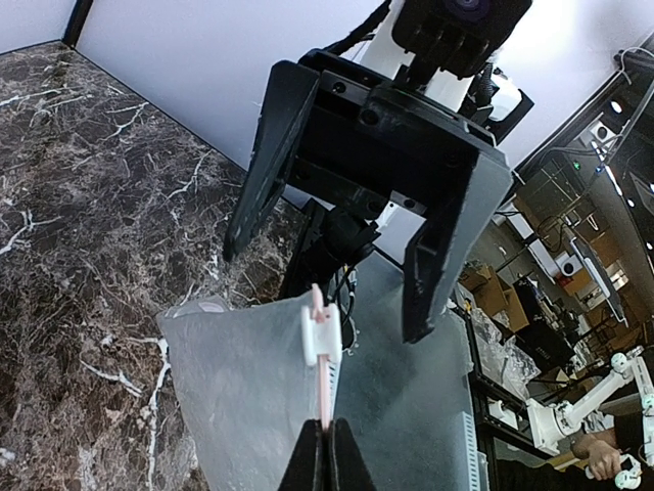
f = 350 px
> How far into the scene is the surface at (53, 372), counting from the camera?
25.3 cm.
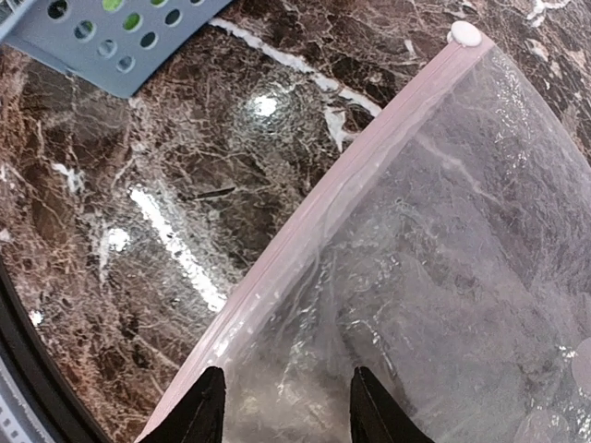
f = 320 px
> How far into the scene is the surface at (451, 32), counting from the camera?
12.0 cm.
